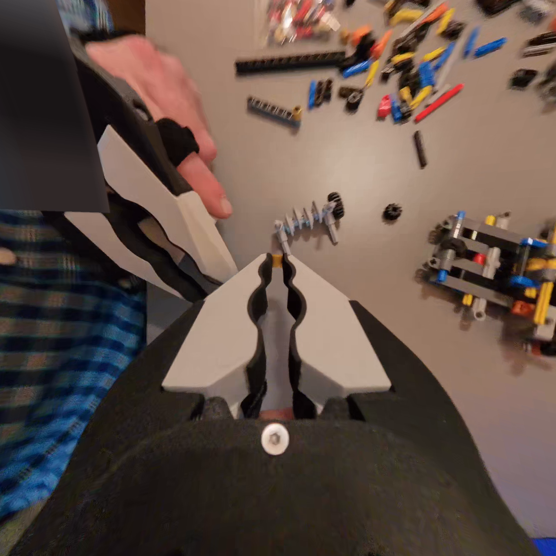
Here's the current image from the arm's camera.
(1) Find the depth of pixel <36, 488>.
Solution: ~20 cm
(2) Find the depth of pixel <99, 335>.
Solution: ~20 cm
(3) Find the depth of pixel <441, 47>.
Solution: ~21 cm
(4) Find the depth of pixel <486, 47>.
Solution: ~20 cm
